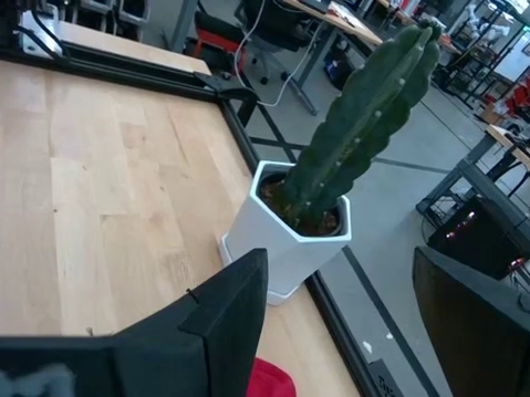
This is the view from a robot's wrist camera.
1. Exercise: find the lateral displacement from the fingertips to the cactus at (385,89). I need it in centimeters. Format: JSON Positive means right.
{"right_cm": 6.2}
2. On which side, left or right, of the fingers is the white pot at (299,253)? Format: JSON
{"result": "left"}
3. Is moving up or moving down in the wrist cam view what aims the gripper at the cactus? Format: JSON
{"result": "up"}
